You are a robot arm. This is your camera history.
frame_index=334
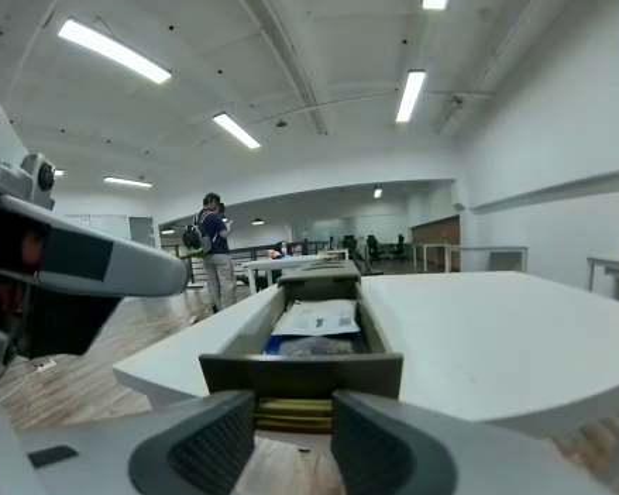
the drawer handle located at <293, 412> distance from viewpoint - 9.5 centimeters
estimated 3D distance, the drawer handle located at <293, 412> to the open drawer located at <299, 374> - 2.3 centimeters
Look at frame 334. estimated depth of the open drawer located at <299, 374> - 10.2 centimeters
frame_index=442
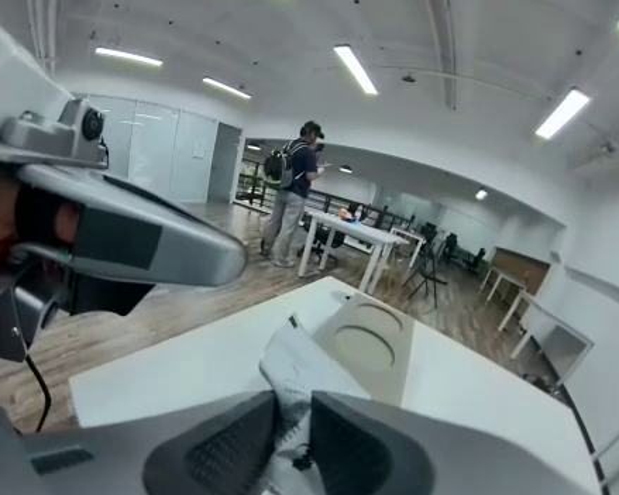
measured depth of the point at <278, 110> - 525.2 centimeters
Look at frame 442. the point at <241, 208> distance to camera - 567.1 centimeters
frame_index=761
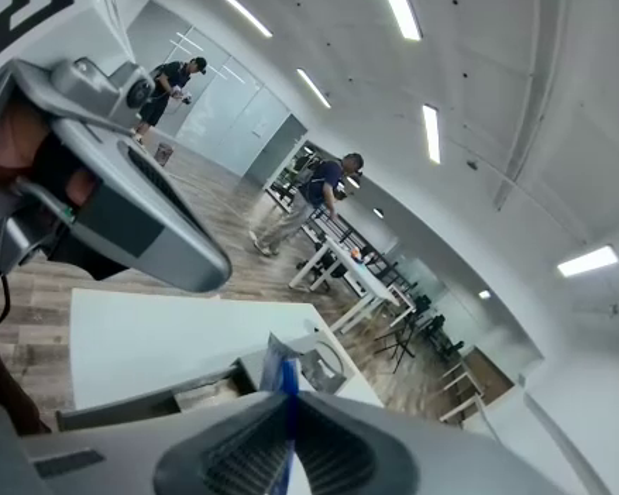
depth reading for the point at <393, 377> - 248.4 centimeters
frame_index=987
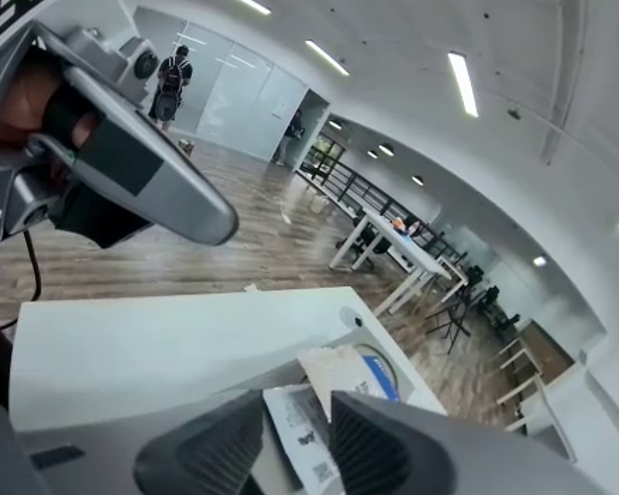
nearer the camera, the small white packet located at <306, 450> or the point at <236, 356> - the small white packet located at <306, 450>
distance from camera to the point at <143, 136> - 6.7 centimeters
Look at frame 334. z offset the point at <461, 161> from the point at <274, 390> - 385.8 centimeters
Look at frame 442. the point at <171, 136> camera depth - 434.4 centimeters
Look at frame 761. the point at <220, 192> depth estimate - 351.1 centimeters
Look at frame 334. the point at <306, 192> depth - 491.2 centimeters
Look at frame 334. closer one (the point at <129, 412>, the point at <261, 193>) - the point at <129, 412>
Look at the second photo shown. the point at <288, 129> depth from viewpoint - 521.9 centimeters
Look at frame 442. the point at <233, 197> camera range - 600.4 centimeters
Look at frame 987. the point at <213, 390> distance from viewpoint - 17.6 centimeters
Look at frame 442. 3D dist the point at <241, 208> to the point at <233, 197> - 64.1 centimeters
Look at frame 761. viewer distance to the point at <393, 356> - 303.4 centimeters
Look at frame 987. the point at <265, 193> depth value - 335.0 centimeters
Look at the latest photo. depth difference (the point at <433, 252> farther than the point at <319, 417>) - 468.0 centimeters
